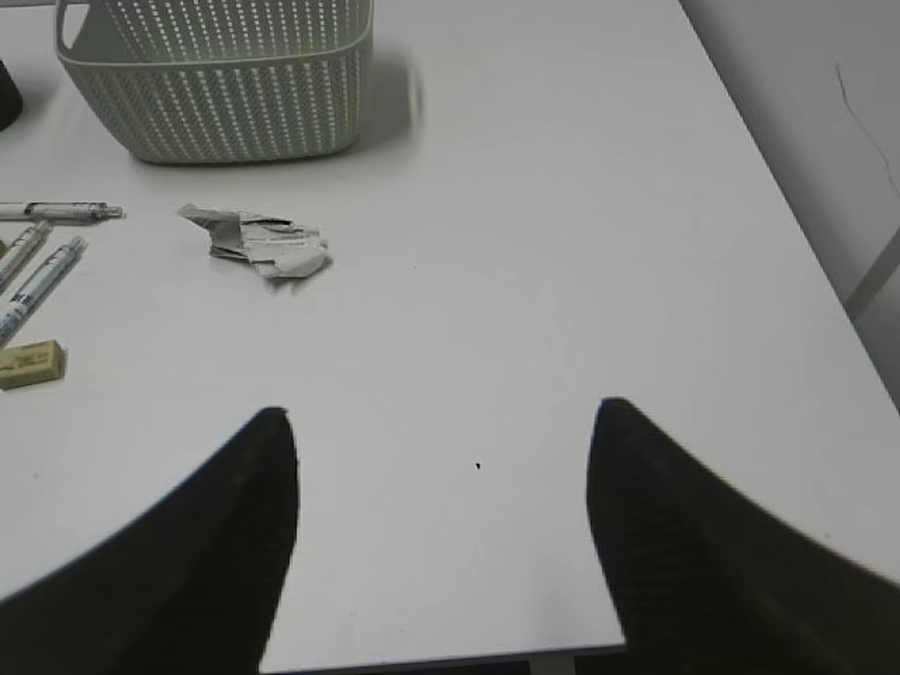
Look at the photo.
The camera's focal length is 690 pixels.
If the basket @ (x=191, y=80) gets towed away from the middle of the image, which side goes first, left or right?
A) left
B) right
A

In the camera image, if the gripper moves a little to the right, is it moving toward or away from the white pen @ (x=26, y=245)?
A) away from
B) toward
A

